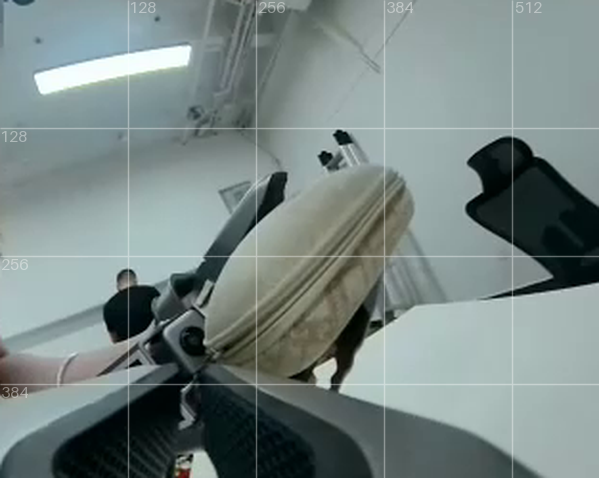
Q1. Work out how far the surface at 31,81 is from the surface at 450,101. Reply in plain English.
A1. Around 3.14 m.

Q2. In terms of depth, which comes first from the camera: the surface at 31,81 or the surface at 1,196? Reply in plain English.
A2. The surface at 31,81 is the nearer one.

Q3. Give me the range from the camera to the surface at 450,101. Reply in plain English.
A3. Somewhere near 1.86 m.

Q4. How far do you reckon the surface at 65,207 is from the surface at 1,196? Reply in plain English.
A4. Estimated: 0.77 m.

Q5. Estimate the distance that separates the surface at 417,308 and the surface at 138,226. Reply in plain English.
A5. The distance is about 2.55 m.

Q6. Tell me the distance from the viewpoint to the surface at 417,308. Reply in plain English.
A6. Looks like 0.72 m.

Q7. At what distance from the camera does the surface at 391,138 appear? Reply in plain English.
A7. 2.29 m, roughly.

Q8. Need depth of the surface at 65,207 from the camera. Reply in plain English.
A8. Roughly 2.18 m.

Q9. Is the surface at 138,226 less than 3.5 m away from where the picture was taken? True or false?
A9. true

